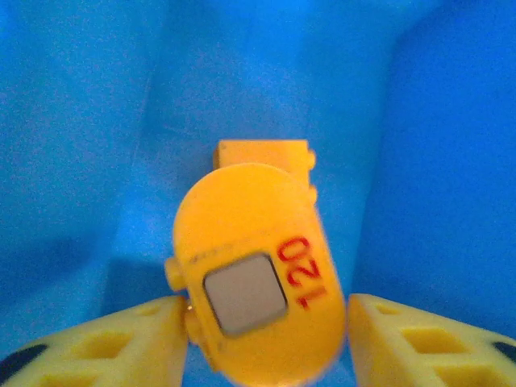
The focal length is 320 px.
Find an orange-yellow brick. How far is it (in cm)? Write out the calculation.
Location: (262, 151)
Edge pixels: (221, 140), (309, 170)
Apparent size = √((309 - 221)² + (170 - 140)²) = 93 px
Physical size ≈ 3.9 cm
Distance = focal length × physical size / apparent size = 320 × 3.9 / 93 = 13.4 cm
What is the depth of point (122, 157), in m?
0.133
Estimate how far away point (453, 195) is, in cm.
11.9
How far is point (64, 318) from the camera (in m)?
0.106
